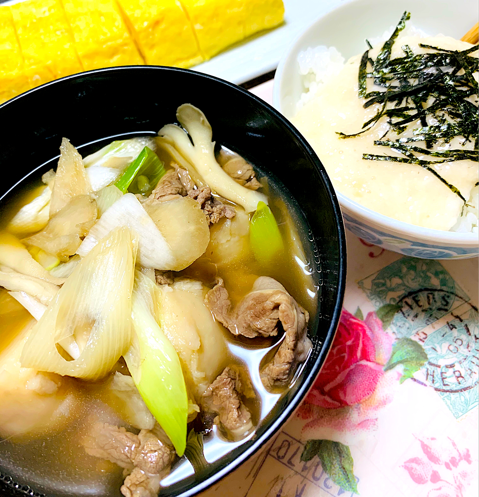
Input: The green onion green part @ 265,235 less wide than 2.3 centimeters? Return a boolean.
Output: true
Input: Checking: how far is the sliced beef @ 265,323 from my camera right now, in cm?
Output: 18.5 centimeters
